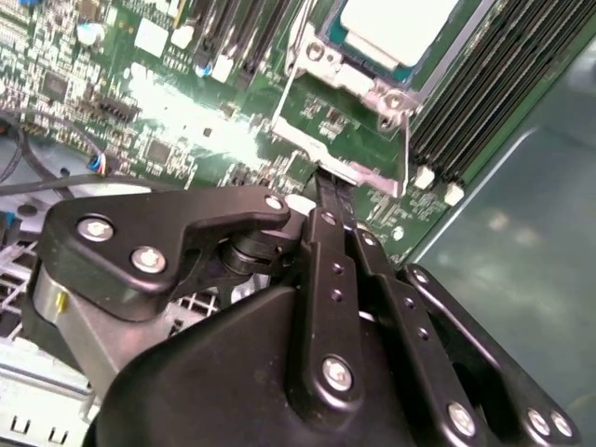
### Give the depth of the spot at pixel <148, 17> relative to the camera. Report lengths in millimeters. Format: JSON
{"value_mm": 172}

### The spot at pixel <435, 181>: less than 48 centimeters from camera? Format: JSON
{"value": true}

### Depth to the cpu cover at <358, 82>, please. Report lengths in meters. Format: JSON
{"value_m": 0.180}

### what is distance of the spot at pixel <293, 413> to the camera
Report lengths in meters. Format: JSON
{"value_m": 0.060}

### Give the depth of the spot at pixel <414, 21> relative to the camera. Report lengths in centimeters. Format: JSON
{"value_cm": 16.5}

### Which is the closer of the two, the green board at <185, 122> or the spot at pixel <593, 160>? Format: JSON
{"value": "spot at pixel <593, 160>"}

